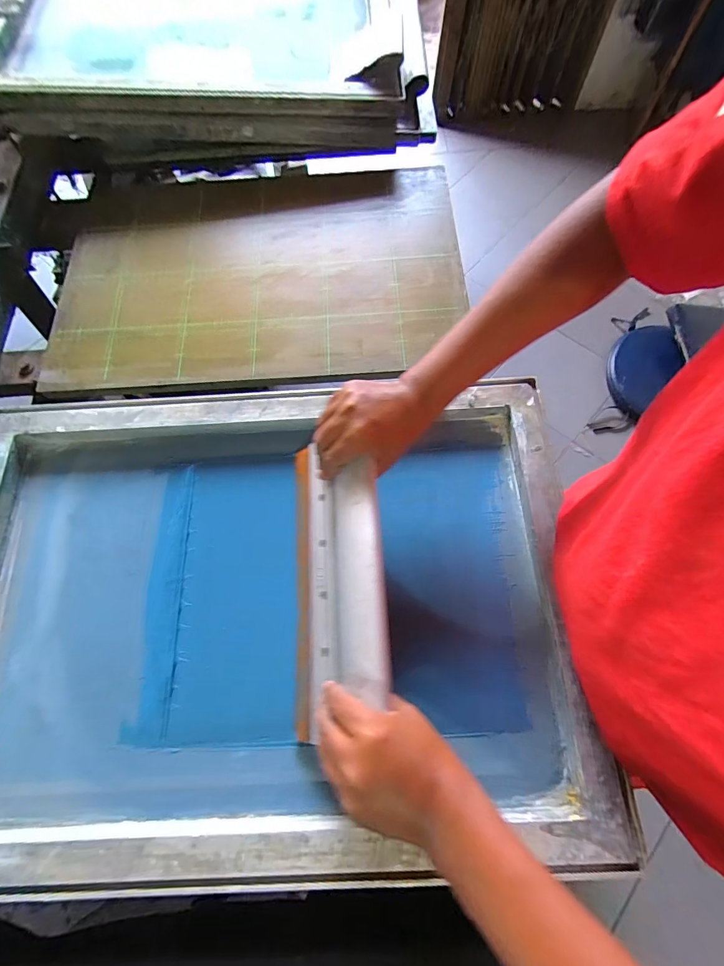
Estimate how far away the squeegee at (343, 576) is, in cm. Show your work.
Edge pixels: (313, 443), (313, 745)
Physical size ~ 29.2 cm
Apparent size = 745 - 443 = 302 px
Focal length ~ 390 px
Distance from the camera = focal length * physical size / apparent size = 390 * 29.2 / 302 = 37.7 cm
